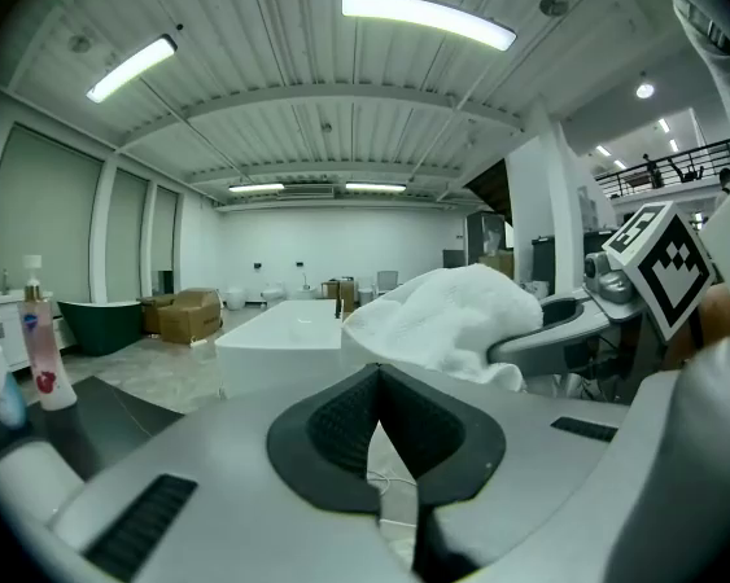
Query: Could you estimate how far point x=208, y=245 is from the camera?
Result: roughly 418.9 cm
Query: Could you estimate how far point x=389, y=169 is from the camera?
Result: roughly 324.0 cm
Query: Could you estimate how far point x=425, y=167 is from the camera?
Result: roughly 328.4 cm
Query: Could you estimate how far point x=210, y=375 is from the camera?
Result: roughly 159.6 cm
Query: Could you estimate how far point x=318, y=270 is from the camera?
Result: roughly 500.1 cm
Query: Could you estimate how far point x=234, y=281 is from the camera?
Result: roughly 488.6 cm
